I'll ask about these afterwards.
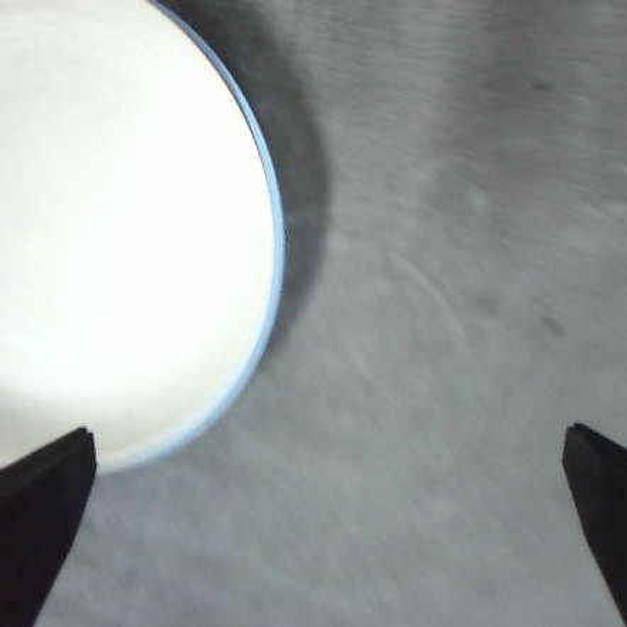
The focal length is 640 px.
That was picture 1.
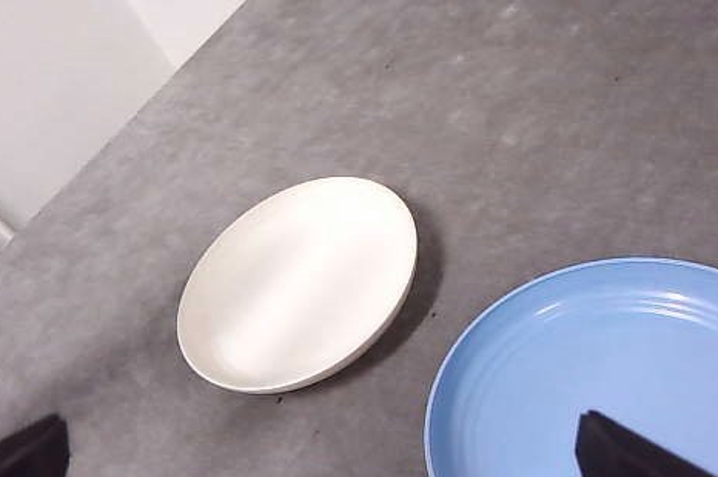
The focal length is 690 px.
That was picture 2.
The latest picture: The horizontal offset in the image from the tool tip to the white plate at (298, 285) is 1.9 cm to the left.
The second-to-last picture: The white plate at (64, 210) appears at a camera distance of 26.5 cm.
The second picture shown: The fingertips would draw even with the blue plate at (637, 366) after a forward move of 22.8 cm.
